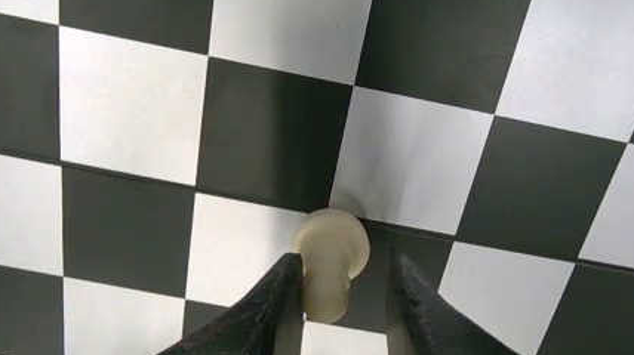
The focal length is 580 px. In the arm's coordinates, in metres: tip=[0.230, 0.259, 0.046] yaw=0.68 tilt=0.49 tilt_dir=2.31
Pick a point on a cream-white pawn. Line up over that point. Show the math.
Cream-white pawn: pixel (332, 241)
Going straight down, the gripper lands at: (345, 265)
Gap right in the image ≈ -0.004 m
Gap up in the image ≈ 0.007 m
Image right, in the arm's axes = (cos(yaw), sin(yaw)) = (cos(0.68), sin(0.68)) = (0.778, 0.629)
Image up, in the arm's axes = (-sin(yaw), cos(yaw)) = (-0.629, 0.778)
Move = gap right * image right + gap up * image up = -0.004 * (0.778, 0.629) + 0.007 * (-0.629, 0.778) = (-0.008, 0.003) m
Target = tip + move = (0.230, 0.259) + (-0.008, 0.003) = (0.222, 0.262) m
Distance to move = sqrt((-0.008)^2 + 0.003^2) = 0.009 m
Lined up before the move (within 0.02 m)? 0.009 < 0.02, so yes
